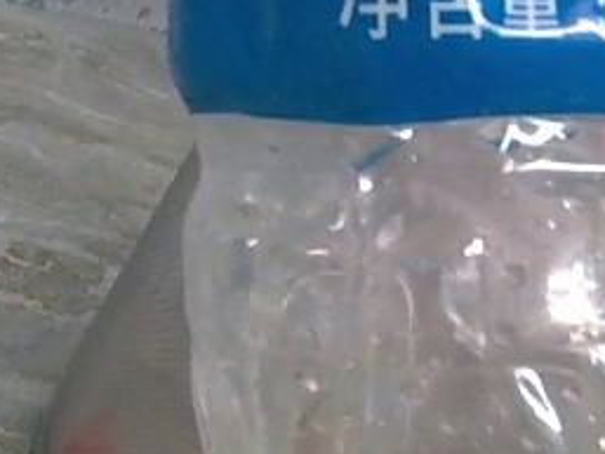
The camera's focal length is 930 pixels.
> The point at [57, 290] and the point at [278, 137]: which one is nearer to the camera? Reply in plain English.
I'd say the point at [278, 137].
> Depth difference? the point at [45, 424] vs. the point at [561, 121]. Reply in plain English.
The point at [45, 424] is farther by 13.8 in.
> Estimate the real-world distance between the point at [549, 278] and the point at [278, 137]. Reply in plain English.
Estimated: 0.9 in.
